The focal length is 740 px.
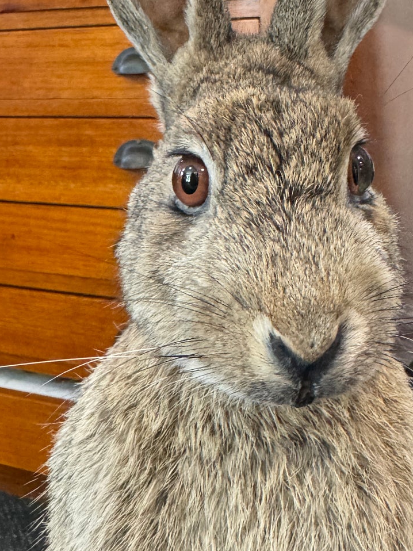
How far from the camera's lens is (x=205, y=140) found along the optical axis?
0.37 m

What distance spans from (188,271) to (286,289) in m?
0.06

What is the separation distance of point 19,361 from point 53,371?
0.05m

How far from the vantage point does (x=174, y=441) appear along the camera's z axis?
1.36ft

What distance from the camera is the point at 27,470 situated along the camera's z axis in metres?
0.89

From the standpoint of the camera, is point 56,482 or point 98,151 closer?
point 56,482

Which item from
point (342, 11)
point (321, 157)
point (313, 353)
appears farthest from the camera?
point (342, 11)

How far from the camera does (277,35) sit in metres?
0.41

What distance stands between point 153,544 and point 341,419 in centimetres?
12

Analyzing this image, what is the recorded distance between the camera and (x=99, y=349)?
29.7 inches

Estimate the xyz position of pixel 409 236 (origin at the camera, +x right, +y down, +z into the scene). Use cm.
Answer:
(18, -3, 64)

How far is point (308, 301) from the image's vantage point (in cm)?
31

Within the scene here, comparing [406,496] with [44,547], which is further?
[44,547]

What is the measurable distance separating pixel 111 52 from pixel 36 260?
24cm

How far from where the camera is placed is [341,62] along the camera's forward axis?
426 millimetres

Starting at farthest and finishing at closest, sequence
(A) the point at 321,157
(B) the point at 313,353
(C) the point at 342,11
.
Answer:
1. (C) the point at 342,11
2. (A) the point at 321,157
3. (B) the point at 313,353

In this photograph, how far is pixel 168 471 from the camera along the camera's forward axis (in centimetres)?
42

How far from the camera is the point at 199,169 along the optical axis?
38cm

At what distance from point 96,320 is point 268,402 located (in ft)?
1.59

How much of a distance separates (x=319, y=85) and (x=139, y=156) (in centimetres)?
29

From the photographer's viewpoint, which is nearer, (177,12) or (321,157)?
(321,157)

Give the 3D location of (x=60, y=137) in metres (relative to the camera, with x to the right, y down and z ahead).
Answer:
(-0.15, -0.14, 0.76)

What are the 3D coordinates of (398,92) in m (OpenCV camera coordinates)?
(0.24, -0.23, 0.88)
